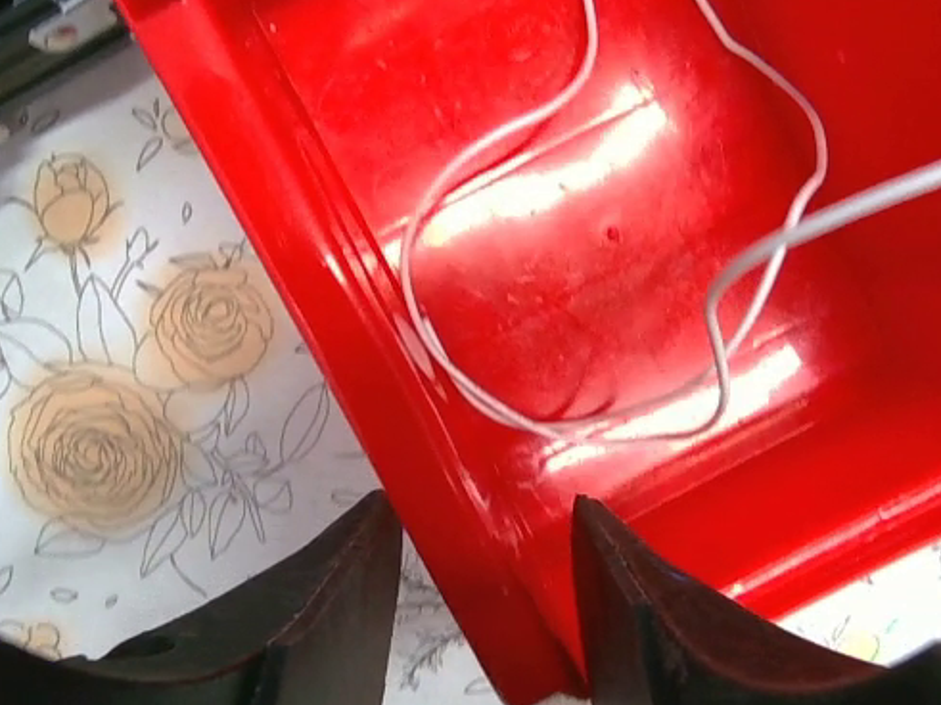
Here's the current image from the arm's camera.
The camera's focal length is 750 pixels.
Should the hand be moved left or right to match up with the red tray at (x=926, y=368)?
Right.
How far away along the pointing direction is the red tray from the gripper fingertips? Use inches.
1.4 in.
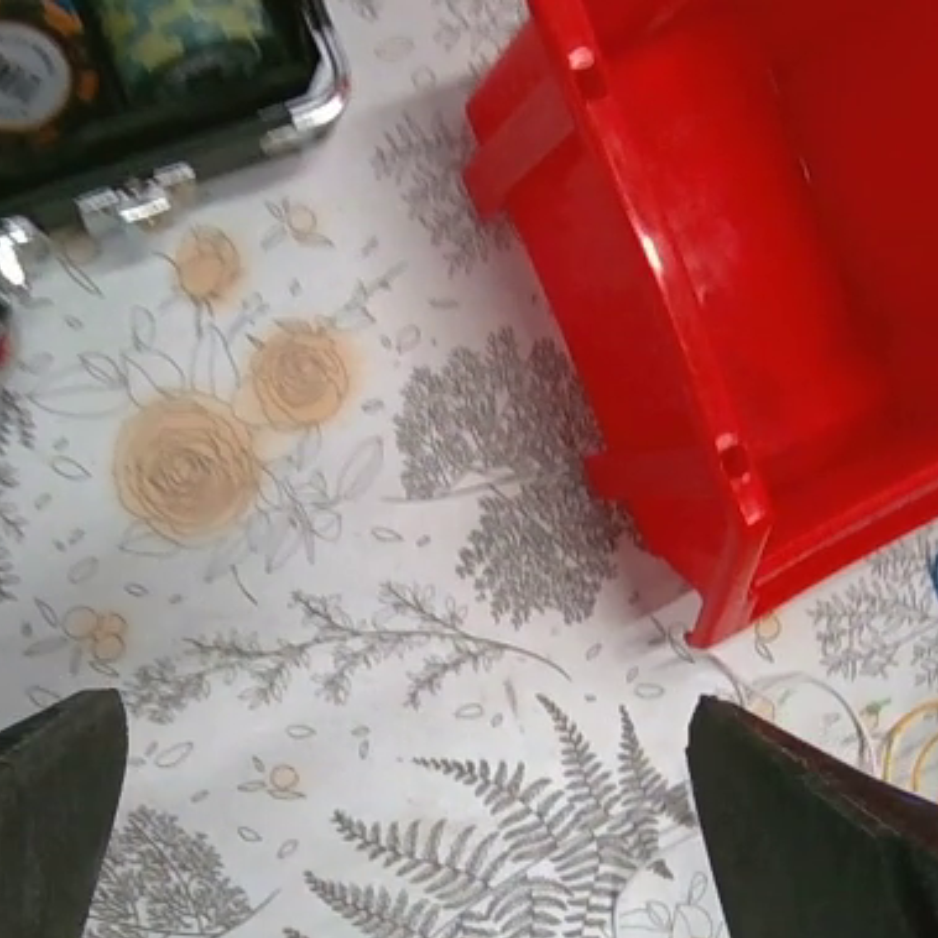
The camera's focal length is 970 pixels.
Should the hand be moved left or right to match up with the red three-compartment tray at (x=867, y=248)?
Right.
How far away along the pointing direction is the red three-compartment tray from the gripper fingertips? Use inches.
7.8 in.
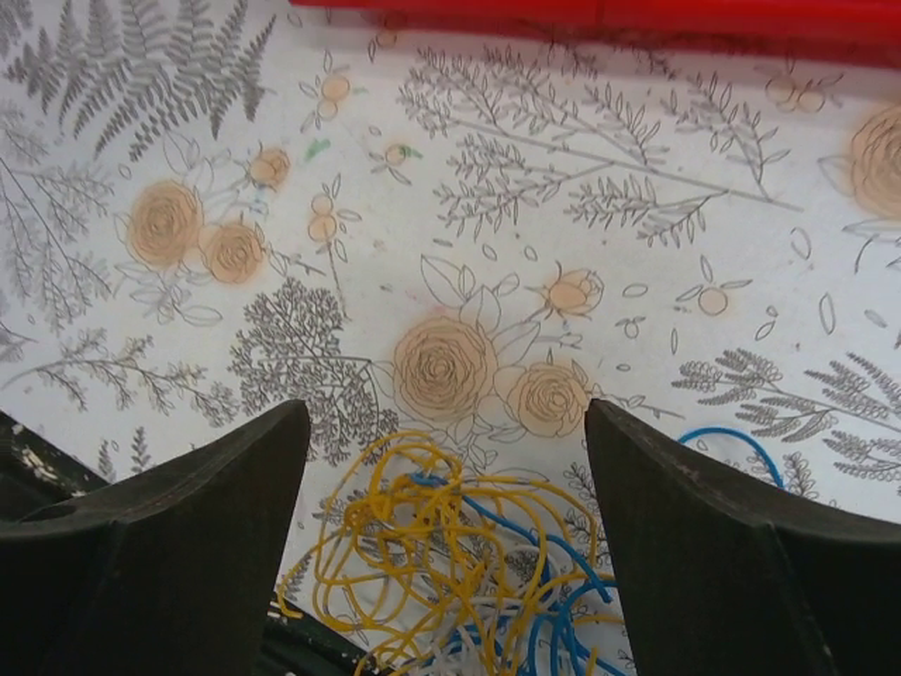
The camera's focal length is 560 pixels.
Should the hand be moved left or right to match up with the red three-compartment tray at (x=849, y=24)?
Right.
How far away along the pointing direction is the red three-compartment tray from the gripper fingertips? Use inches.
3.5 in.
